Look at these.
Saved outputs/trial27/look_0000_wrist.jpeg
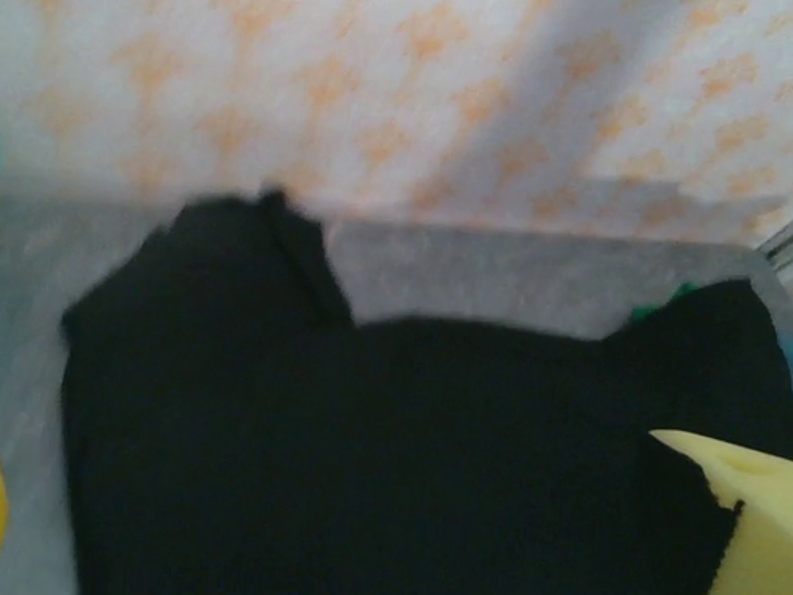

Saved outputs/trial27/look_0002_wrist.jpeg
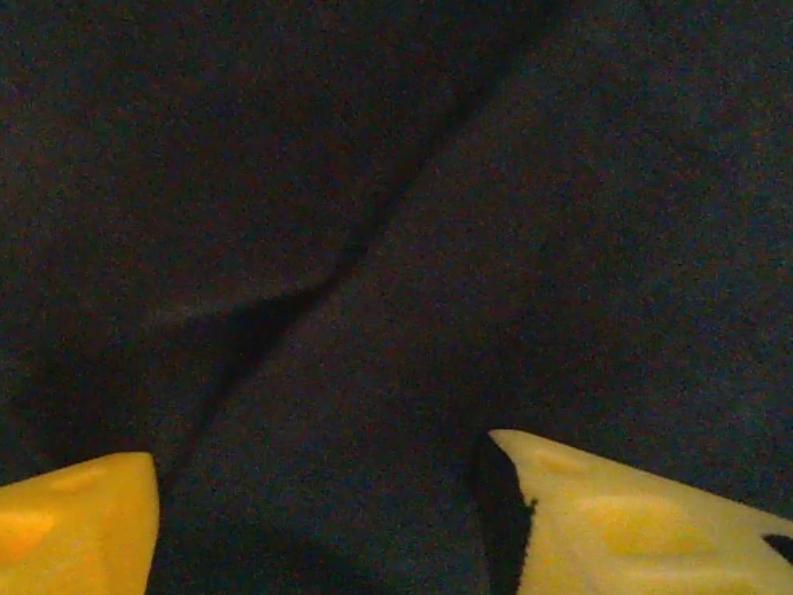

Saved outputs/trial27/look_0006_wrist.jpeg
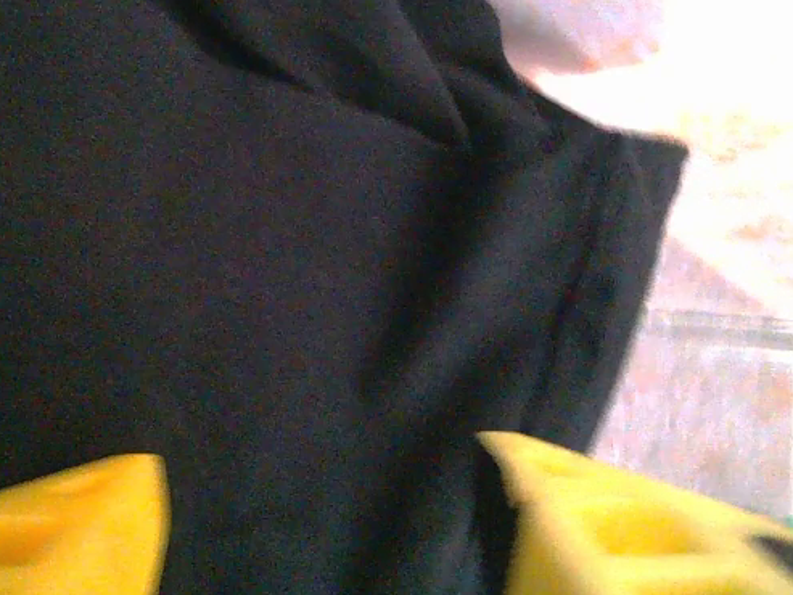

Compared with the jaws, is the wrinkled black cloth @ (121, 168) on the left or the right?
left
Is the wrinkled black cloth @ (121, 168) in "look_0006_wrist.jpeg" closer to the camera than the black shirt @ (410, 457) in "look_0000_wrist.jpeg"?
yes
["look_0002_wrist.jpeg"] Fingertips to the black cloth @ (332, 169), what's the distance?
~1.7 in
